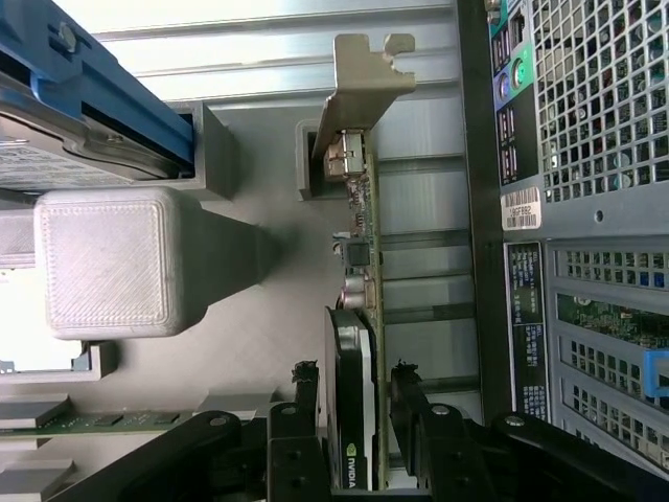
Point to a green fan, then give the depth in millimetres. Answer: Not in this picture
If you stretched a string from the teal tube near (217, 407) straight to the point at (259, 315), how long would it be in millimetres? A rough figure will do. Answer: Not found
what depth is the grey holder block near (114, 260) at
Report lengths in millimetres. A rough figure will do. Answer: ~75 millimeters
